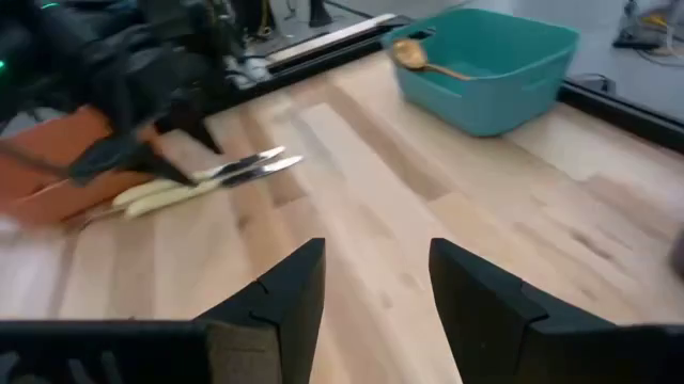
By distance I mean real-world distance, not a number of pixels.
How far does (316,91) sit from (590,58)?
2331 millimetres

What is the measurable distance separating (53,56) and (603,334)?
37.8cm

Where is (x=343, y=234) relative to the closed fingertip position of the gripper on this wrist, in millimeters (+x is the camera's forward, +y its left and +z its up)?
(220, 15, -21)

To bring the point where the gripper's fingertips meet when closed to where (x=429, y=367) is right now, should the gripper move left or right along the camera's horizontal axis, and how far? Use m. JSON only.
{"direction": "right", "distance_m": 0.043}

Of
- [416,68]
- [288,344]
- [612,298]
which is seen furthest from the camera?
[416,68]

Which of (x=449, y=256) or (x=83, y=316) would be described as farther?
(x=83, y=316)

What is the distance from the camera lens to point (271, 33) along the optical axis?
3.417 metres

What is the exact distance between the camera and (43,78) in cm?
27.7

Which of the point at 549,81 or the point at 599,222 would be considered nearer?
the point at 599,222

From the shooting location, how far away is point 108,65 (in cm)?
28.2

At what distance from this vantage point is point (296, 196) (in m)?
0.384

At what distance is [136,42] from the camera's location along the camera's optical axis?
30.1 cm

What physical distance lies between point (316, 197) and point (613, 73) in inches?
92.11

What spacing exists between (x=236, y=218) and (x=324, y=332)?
17.3cm

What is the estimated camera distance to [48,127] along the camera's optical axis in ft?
1.564

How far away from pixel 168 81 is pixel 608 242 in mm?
390

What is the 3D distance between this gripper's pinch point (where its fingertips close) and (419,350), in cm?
16.2

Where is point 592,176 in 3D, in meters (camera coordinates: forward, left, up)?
(0.322, -0.229, 0.015)

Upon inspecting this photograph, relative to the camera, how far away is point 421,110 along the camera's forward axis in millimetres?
463

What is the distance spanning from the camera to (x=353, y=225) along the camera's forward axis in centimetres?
33.5

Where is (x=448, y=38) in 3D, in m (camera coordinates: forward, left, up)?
(0.506, -0.146, 0.225)

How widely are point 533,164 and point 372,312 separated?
22.3cm

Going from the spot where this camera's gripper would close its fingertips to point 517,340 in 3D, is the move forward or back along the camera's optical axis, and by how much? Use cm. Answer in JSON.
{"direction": "back", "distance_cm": 4.8}

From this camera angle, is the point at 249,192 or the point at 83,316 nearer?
the point at 83,316

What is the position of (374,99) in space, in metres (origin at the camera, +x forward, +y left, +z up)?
(0.507, -0.038, 0.135)

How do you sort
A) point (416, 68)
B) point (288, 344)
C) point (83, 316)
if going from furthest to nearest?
point (416, 68) → point (83, 316) → point (288, 344)

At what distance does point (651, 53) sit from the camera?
6.665ft
